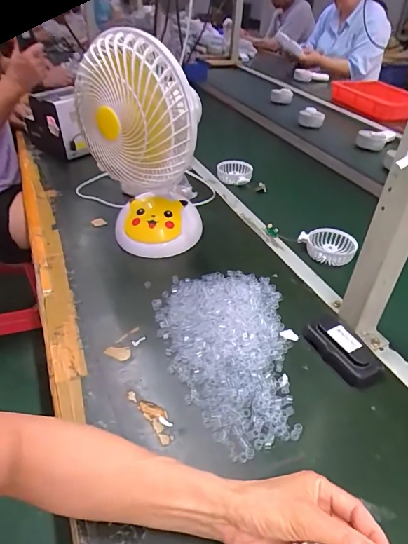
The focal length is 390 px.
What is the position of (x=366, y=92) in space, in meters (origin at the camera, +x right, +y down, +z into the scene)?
(0.631, -0.699, 1.525)

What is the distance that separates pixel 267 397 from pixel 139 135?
377mm

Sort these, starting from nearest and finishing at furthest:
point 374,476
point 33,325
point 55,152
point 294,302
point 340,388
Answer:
point 374,476 < point 340,388 < point 294,302 < point 55,152 < point 33,325

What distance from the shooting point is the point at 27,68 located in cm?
95.1

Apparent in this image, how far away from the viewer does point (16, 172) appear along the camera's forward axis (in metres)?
1.074

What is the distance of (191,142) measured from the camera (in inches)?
21.16

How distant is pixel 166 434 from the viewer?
0.427 meters

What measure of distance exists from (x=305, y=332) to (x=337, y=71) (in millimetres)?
1850

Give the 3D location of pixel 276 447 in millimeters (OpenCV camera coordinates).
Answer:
(77, 186, 416)

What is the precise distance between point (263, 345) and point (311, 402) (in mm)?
90

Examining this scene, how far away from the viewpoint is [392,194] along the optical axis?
1.487 feet

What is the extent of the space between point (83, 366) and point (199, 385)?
0.149 m

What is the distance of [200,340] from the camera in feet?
1.696

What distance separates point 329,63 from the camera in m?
1.994

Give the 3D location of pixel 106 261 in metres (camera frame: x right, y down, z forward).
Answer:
(-0.174, -0.018, 0.701)

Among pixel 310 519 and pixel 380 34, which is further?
pixel 380 34

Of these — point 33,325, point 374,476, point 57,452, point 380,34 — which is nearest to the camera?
point 57,452

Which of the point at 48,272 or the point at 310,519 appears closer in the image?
the point at 310,519

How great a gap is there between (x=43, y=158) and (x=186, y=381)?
2.643 feet

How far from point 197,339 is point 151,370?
7.2 centimetres

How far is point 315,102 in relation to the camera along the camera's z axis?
156.4 cm

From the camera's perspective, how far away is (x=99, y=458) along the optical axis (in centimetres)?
35.0
